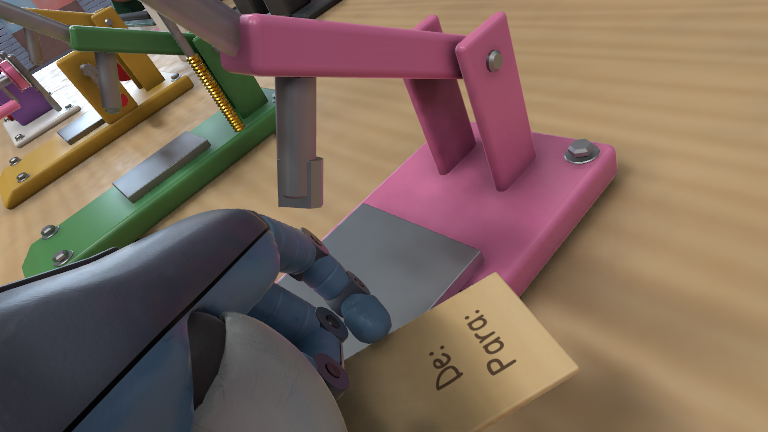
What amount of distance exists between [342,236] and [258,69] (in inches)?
4.94

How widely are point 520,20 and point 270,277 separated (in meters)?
0.441

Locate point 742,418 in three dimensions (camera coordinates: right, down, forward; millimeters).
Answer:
(122, 69, 160)

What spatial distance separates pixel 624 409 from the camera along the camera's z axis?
0.176 meters

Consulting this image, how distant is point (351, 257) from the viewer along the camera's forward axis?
9.85 inches

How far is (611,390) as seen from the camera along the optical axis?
0.182m

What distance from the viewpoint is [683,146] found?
0.261m

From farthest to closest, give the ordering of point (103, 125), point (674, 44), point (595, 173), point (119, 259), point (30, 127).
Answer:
point (30, 127) > point (103, 125) > point (674, 44) > point (595, 173) > point (119, 259)

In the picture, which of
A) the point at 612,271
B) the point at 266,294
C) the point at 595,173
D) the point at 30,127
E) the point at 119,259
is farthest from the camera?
the point at 30,127

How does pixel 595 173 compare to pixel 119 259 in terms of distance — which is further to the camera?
pixel 595 173

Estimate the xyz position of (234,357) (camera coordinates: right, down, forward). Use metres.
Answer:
(-0.024, 0.023, 0.075)

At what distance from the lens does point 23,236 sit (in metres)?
0.536

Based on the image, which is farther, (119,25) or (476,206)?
(119,25)

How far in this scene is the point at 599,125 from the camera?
0.301 metres

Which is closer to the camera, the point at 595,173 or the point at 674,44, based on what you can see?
the point at 595,173

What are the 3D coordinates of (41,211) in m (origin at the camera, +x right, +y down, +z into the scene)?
(-0.418, -0.005, 0.574)

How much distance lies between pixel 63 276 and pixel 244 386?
0.106ft

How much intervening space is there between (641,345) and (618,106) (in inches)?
6.98

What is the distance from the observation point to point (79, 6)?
32.315 ft

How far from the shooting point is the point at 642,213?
23.8 cm

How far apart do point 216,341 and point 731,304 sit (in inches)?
7.96

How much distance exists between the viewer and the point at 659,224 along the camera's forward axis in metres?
0.230

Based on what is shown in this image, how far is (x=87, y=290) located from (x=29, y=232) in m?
0.596
